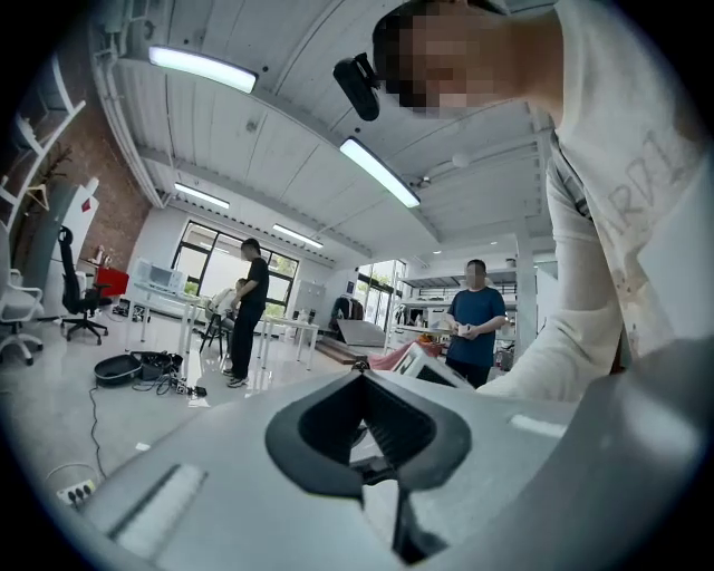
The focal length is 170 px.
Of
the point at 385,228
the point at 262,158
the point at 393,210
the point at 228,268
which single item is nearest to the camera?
the point at 262,158

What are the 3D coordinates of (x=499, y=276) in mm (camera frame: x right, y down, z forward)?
(1915, -143, 1917)

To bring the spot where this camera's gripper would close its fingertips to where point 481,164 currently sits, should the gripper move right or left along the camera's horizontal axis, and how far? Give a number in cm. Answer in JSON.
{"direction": "right", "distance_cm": 140.4}

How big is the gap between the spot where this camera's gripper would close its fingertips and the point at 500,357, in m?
2.417

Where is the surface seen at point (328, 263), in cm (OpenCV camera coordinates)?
(-103.9, -77.3, 563.3)

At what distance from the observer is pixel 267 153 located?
1.808 m

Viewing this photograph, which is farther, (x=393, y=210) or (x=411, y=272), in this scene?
(x=411, y=272)

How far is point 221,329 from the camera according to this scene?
1.998 meters

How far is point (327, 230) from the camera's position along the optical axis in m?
3.683

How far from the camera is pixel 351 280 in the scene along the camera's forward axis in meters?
5.720

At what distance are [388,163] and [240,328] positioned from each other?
8.482 ft

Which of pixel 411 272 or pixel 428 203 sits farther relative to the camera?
pixel 411 272

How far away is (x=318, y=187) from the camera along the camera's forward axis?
2.469 metres

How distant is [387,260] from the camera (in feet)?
13.713

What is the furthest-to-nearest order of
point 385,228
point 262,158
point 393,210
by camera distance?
1. point 385,228
2. point 393,210
3. point 262,158

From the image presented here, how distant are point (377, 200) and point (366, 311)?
152.19 inches

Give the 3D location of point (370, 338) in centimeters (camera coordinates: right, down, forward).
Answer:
(36.2, 160.4, 504.2)

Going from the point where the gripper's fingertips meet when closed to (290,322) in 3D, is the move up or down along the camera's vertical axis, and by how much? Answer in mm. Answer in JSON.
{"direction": "down", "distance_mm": 491}

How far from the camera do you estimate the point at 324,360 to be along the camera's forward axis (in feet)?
10.911

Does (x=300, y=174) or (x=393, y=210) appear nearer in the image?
(x=300, y=174)

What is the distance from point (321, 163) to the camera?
1970 millimetres

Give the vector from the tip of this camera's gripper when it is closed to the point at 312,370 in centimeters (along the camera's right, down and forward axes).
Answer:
(-76.9, 134.0, 244.7)

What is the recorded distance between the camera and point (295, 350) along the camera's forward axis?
359.7cm

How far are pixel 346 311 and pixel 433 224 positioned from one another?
3.825 m

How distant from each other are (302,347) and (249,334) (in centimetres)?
261.2

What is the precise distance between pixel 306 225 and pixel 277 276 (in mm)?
2355

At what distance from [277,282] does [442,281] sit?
456.3 cm
